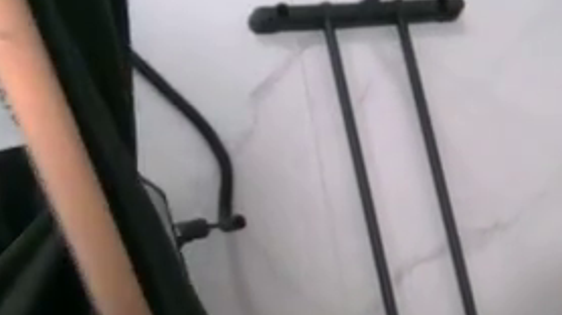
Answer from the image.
The actual distance between pixel x=366, y=140 and pixel x=472, y=108 is close to 0.2 meters.
In camera coordinates, pixel x=366, y=140 has a depth of 1.2 meters.
In the depth comparison of pixel x=263, y=158 and pixel x=536, y=71, the closer one is pixel x=263, y=158.
Taking depth into account, pixel x=284, y=247 and pixel x=536, y=71 are 0.6 meters apart.
Seen from the camera, pixel x=284, y=247 lies at a depth of 1.1 meters.
